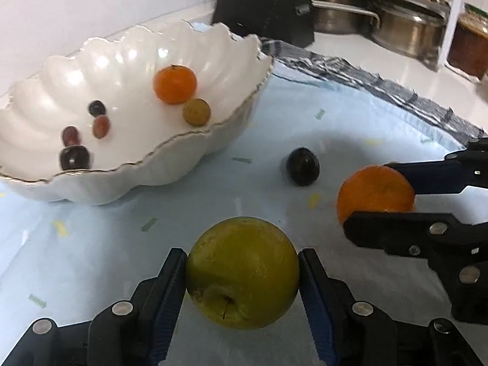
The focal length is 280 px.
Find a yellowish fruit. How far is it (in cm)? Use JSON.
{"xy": [244, 263], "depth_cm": 10.0}
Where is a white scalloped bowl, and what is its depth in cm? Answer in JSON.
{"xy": [125, 61], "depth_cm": 32.4}
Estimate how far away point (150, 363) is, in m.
0.063
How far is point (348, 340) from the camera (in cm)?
6.9
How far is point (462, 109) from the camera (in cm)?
32.2
